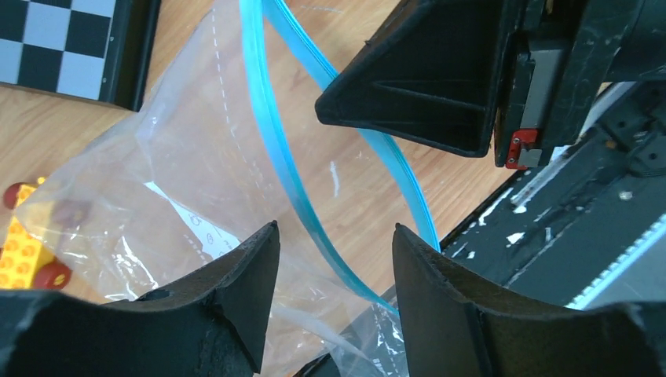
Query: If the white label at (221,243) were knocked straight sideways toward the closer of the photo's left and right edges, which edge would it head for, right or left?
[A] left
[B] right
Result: [A] left
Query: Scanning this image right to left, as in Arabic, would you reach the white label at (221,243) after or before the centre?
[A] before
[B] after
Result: [B] after
